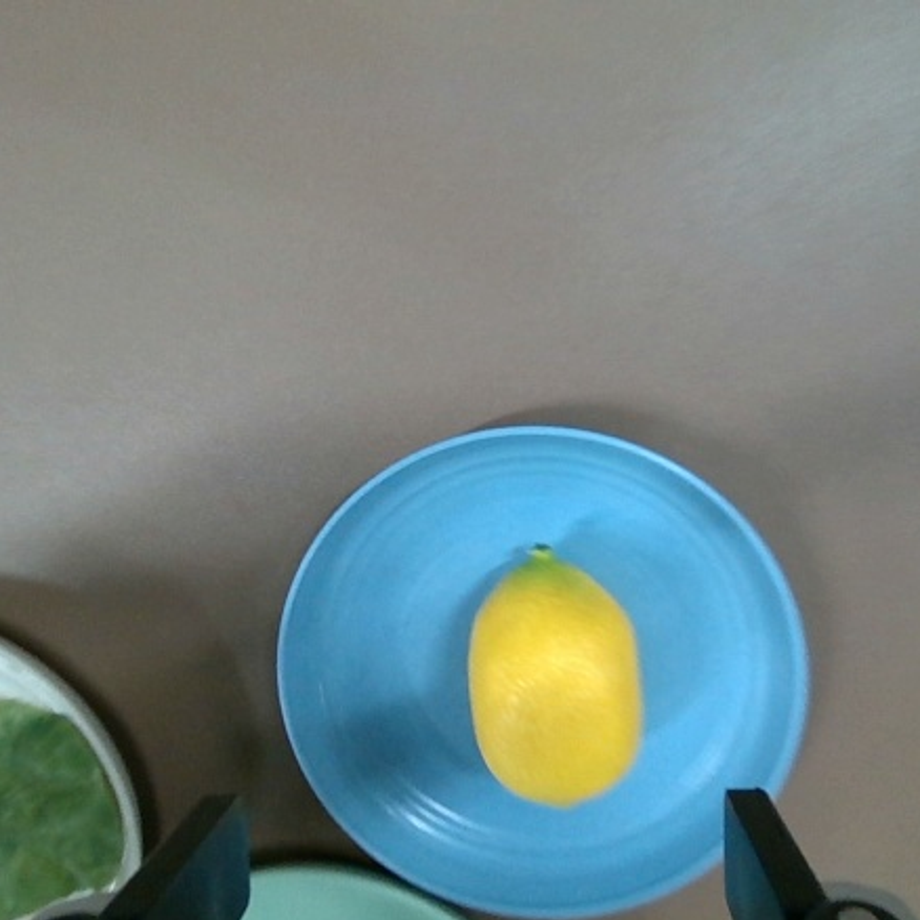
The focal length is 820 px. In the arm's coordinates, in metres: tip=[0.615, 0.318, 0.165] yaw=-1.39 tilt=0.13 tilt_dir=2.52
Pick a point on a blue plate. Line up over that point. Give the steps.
Blue plate: at (402, 566)
Spot straight below the gripper: (535, 621)
Offset right in the image ≈ -0.055 m
Offset up in the image ≈ 0.007 m
Image right, in the arm's axes = (cos(yaw), sin(yaw)) = (cos(-1.39), sin(-1.39)) = (0.180, -0.984)
Image up, in the arm's axes = (-sin(yaw), cos(yaw)) = (0.984, 0.180)
Move = offset right × image right + offset up × image up = -0.055 × (0.180, -0.984) + 0.007 × (0.984, 0.180) = (-0.003, 0.055) m
Goal = tip + move = (0.615, 0.318) + (-0.003, 0.055) = (0.612, 0.373) m
Length of the move = √((-0.003)² + 0.055²) = 0.055 m
Lined up before moving (within 0.02 m)? 0.055 ≥ 0.02, so no
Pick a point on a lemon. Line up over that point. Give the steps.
Lemon: at (557, 694)
Spot straight below the gripper: (535, 621)
Offset right in the image ≈ 0.007 m
Offset up in the image ≈ -0.021 m
Image right, in the arm's axes = (cos(yaw), sin(yaw)) = (cos(-1.39), sin(-1.39)) = (0.180, -0.984)
Image up, in the arm's axes = (-sin(yaw), cos(yaw)) = (0.984, 0.180)
Move = offset right × image right + offset up × image up = 0.007 × (0.180, -0.984) + (-0.021) × (0.984, 0.180) = (-0.019, -0.011) m
Goal = tip + move = (0.615, 0.318) + (-0.019, -0.011) = (0.596, 0.307) m
Length of the move = √((-0.019)² + (-0.011)²) = 0.022 m
Lined up before moving (within 0.02 m)? 0.022 ≥ 0.02, so no
